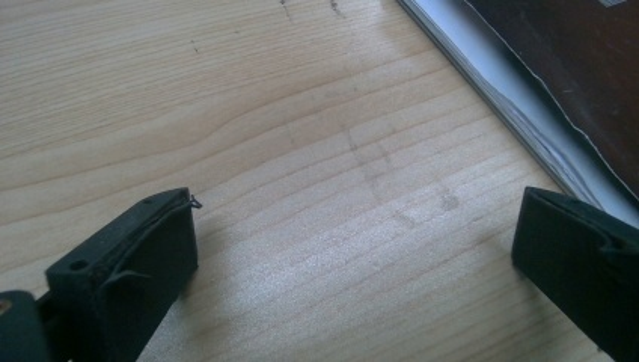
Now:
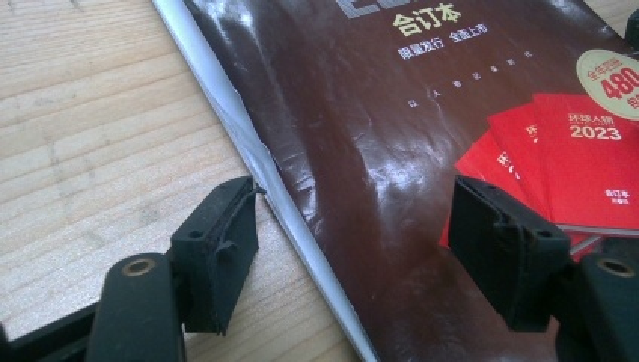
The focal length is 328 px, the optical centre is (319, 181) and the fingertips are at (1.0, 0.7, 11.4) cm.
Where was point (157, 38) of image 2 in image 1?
[413, 37]
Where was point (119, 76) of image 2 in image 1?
[389, 71]
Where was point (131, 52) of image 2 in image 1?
[393, 50]
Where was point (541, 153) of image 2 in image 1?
out of view
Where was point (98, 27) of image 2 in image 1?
[361, 30]
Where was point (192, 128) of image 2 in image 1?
[467, 119]
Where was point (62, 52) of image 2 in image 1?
[337, 52]
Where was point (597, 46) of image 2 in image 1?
out of view
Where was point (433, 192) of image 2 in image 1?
out of view
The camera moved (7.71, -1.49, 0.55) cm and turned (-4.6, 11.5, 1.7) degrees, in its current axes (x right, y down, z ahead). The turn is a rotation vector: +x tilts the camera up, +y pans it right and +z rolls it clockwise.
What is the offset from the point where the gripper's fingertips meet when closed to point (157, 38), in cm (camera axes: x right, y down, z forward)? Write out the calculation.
Match in image 1: (413, 37)
Lens distortion: small
Corrected for the turn = (413, 37) rotated by (4.6, -11.5, -1.7) degrees = (342, 8)
Disparity in x = 342 - 157 = 185 px
Pixels from centre = 342 - 319 = 23 px
Depth = (focal length · move right - pixels from centre · move ahead) / disparity = (328 · 7.71 - 23 · 0.55) / 185 = (2528.88 - 12.65) / 185 = 2516.23 / 185 = 13.6 cm
Right of the camera = (x - centre x) · depth / focal length = (157 - 319) · 13.6 / 328 = -6.7 cm
Down from the camera = (y - centre y) · depth / focal length = (38 - 181) · 13.6 / 328 = -5.9 cm
From the fingertips = (right, down, depth) - fingertips = (-6.7, -5.9, 13.6) - (1.0, 0.7, 11.4) = (-7.7, -6.6, 2.2) cm
If I closed now, would that point be between the fingertips? no
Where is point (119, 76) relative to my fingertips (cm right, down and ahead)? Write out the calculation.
Match in image 1: (389, 71)
Lens distortion: small
Corrected for the turn = (389, 71) rotated by (4.6, -11.5, -1.7) degrees = (320, 42)
Disparity in x = 320 - 119 = 201 px
Pixels from centre = 320 - 319 = 1 px
Depth = (focal length · move right - pixels from centre · move ahead) / disparity = (328 · 7.71 - 1 · 0.55) / 201 = (2528.88 - 0.55) / 201 = 2528.33 / 201 = 12.6 cm
Right of the camera = (x - centre x) · depth / focal length = (119 - 319) · 12.6 / 328 = -7.7 cm
Down from the camera = (y - centre y) · depth / focal length = (76 - 181) · 12.6 / 328 = -4.0 cm
From the fingertips = (right, down, depth) - fingertips = (-7.7, -4.0, 12.6) - (1.0, 0.7, 11.4) = (-8.7, -4.7, 1.2) cm
If I closed now, would that point be between the fingertips? no
